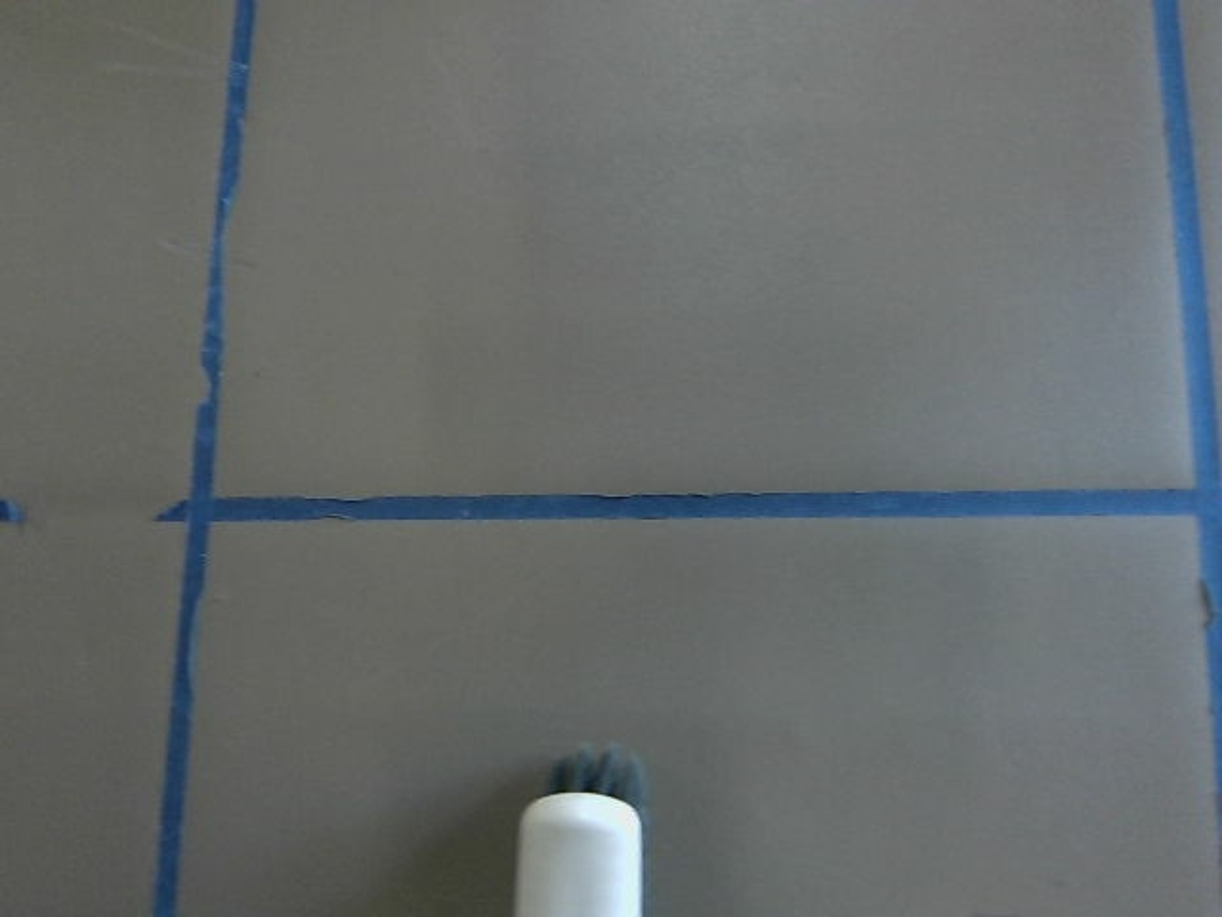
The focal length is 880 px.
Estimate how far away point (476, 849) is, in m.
0.342
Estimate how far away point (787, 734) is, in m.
0.337
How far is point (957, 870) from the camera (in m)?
0.325
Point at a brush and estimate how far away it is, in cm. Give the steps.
Pixel: (579, 831)
Endpoints: (519, 829), (642, 832)
Span in the image = sqrt((642 - 519)^2 + (832 - 829)^2) = 123 px
Real span: about 4.0 cm
Depth = focal length * real span / span in the image = 880 * 4.0 / 123 = 28.6 cm
